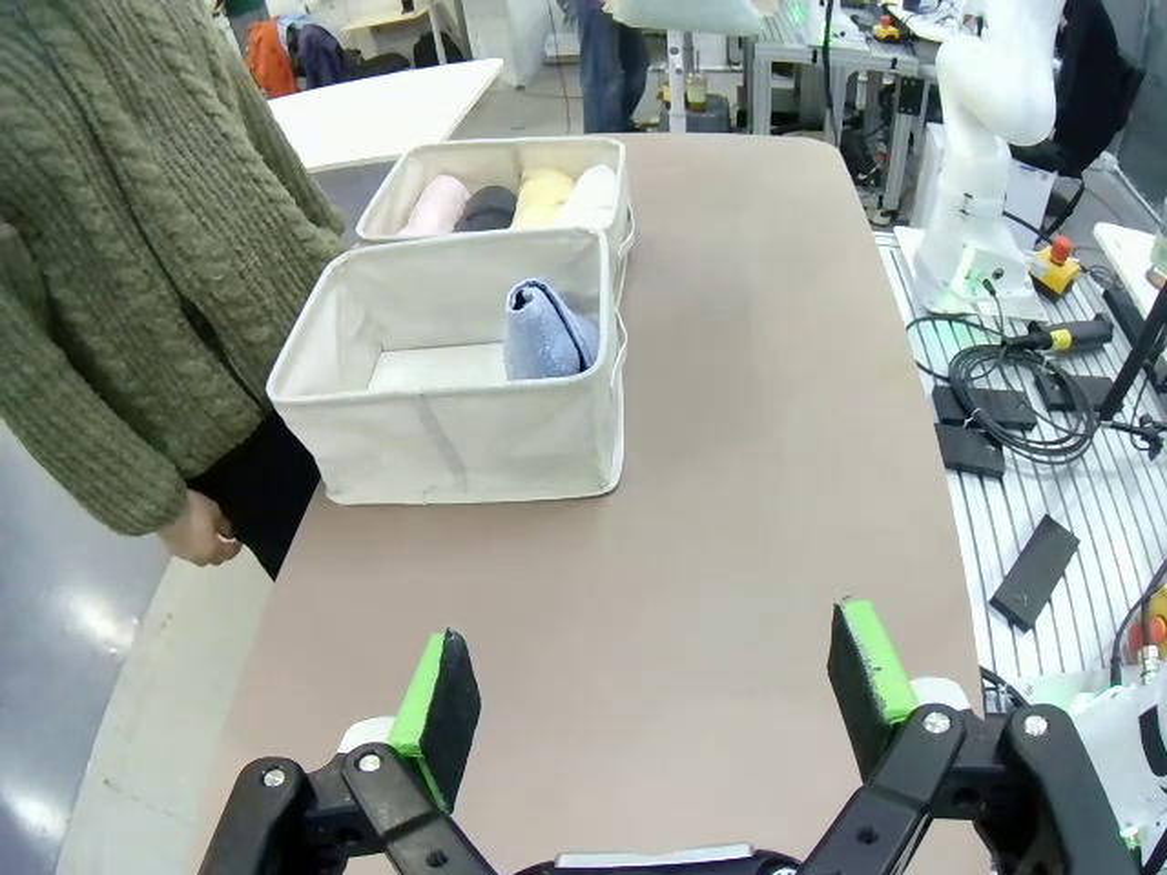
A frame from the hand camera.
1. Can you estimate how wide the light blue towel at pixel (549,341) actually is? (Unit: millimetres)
66mm.
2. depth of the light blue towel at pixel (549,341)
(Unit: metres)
0.487m.
